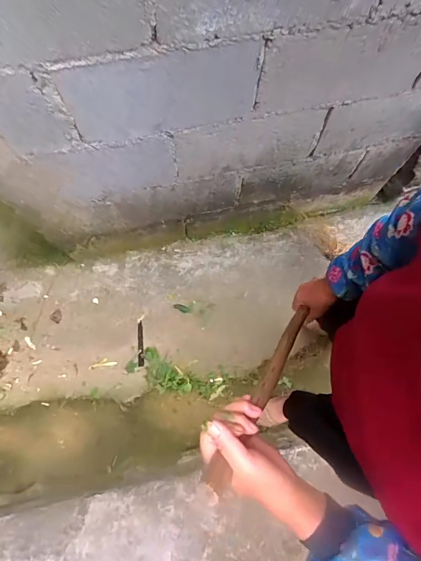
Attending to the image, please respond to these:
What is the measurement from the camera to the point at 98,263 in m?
1.305

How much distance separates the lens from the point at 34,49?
53.8 cm

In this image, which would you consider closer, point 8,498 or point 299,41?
point 299,41

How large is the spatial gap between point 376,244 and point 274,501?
1.126ft

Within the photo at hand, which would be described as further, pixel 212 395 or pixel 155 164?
pixel 212 395

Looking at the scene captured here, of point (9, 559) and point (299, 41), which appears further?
point (9, 559)

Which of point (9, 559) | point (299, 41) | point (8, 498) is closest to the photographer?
point (299, 41)

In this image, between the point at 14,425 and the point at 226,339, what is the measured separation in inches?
31.02

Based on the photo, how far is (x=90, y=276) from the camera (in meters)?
1.302

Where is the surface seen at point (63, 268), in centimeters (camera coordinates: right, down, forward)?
(-56.0, -4.5, 130.1)

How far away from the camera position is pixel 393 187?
4.179ft

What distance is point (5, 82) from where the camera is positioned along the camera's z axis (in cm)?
58.1

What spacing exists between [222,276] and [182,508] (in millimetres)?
783

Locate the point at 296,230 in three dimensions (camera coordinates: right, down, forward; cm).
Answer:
(34.3, -19.7, 134.8)

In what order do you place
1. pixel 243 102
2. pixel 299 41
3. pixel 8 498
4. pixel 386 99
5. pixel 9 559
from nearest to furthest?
pixel 299 41, pixel 243 102, pixel 386 99, pixel 9 559, pixel 8 498

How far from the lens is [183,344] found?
49.46 inches

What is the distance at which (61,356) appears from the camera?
48.16 inches

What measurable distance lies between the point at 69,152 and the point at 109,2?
339 mm

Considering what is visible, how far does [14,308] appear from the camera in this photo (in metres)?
1.251

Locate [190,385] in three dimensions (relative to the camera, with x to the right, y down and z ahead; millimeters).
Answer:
(-70, 377, 1211)

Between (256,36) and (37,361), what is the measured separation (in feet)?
3.853

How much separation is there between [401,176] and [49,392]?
1.473m

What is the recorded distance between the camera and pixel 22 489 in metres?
1.105
